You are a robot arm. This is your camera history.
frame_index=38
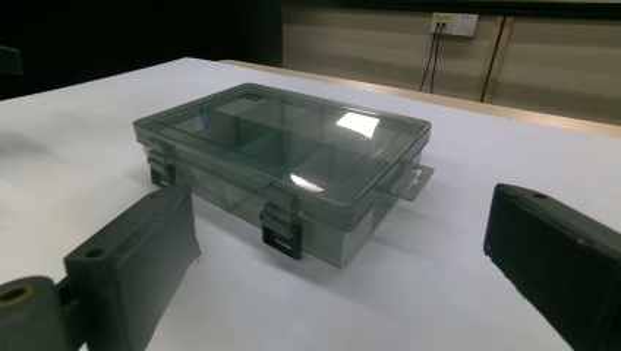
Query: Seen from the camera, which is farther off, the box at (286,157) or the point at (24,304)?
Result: The box at (286,157).
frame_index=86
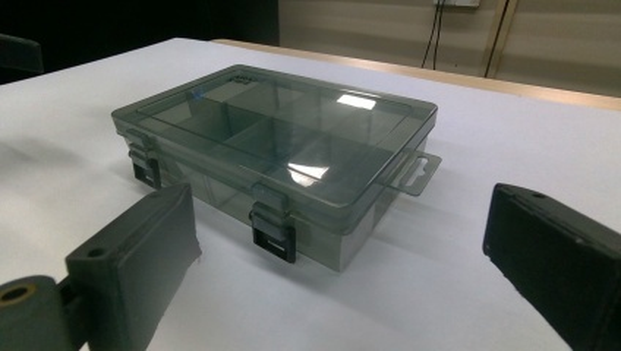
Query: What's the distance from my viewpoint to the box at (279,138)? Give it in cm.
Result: 20.3cm.
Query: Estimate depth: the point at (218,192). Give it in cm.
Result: 19.2cm.
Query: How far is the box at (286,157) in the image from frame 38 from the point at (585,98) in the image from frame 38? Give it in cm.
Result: 149.4cm.
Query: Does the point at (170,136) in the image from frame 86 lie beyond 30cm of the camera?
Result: Nope.
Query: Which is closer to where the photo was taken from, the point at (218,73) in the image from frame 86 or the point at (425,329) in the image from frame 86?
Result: The point at (425,329) in the image from frame 86.
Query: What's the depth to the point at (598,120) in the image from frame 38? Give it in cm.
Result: 122.7cm.
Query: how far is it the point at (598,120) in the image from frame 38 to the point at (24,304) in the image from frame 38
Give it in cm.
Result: 167.1cm.
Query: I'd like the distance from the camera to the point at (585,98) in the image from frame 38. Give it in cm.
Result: 121.8cm.
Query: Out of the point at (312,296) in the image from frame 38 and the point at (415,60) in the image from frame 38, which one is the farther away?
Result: The point at (415,60) in the image from frame 38.
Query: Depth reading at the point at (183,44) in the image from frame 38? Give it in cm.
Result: 103.6cm.
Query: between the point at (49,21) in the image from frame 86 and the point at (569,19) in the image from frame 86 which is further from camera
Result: The point at (569,19) in the image from frame 86.
